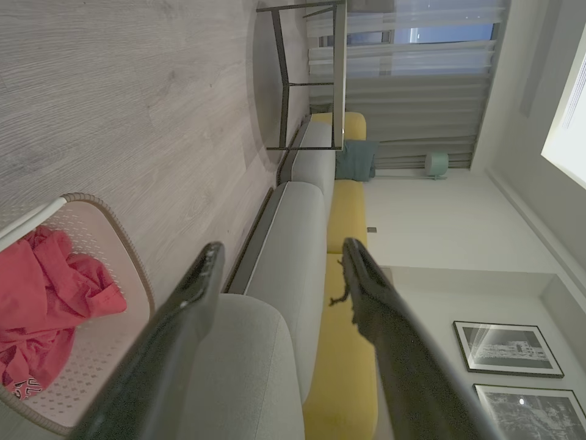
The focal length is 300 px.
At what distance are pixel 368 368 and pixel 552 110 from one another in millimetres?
3420

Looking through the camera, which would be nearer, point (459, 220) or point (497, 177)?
point (459, 220)

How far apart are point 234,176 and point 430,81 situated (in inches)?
136.82

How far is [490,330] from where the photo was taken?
8.457ft

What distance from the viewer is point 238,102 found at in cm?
130.1

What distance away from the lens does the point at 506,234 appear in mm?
3103

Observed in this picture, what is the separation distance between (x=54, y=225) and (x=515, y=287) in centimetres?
345.8

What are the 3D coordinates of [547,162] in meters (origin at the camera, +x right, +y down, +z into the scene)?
(2.788, -0.625, 3.164)

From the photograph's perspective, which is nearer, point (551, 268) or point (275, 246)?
point (275, 246)

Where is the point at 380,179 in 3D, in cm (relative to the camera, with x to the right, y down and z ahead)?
(123.3, -58.3, 419.3)

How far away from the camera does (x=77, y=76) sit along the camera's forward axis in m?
0.51

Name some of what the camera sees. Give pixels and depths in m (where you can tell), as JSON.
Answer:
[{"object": "dark-framed table", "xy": [311, 73]}, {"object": "grey sofa", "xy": [304, 202], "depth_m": 1.690}, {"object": "red garment", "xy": [23, 300], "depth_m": 0.369}]

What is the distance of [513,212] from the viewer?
3453mm

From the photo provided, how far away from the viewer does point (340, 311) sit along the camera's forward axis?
179.2 cm

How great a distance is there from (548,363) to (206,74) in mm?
3156

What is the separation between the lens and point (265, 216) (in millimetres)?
1582

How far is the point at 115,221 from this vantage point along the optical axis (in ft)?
1.42

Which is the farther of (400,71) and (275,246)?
(400,71)
